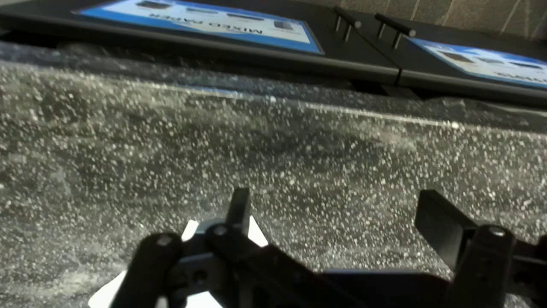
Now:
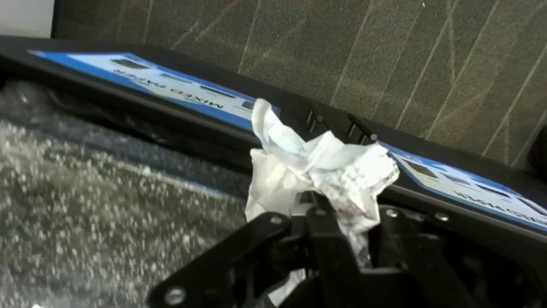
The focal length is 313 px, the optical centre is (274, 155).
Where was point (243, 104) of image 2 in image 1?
[275, 25]
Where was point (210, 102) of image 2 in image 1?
[249, 30]
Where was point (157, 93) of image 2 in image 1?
[203, 30]
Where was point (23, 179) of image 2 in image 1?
[168, 127]
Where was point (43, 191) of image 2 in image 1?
[186, 134]
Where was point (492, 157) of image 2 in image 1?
[511, 31]
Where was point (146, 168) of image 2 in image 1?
[270, 99]
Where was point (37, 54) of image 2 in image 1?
[76, 13]
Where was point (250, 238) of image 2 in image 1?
on the gripper
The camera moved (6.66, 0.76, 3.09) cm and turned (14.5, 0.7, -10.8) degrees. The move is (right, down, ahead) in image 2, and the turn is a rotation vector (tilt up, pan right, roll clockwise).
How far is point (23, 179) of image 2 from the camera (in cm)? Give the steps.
Same point in image 1: (168, 127)
Lens distortion: small
Without the rotation = (168, 127) rotated by (-14.5, -0.7, 10.8) degrees = (163, 186)
Shift in x = 163 − 23 = 140 px
Pixels from centre = 163 − 274 = -111 px
Depth = (focal length × move right − pixels from centre × move ahead) / shift = (313 × 6.66 − (-111) × 3.09) / 140 = (2084.58 − (-342.99)) / 140 = 2427.57 / 140 = 17.3 cm
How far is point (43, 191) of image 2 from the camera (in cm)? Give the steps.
Same point in image 1: (186, 134)
Lens distortion: small
Without the rotation = (186, 134) rotated by (-14.5, -0.7, 10.8) degrees = (179, 197)
Shift in x = 179 − 43 = 136 px
Pixels from centre = 179 − 274 = -95 px
Depth = (focal length × move right − pixels from centre × move ahead) / shift = (313 × 6.66 − (-95) × 3.09) / 136 = (2084.58 − (-293.55)) / 136 = 2378.13 / 136 = 17.5 cm
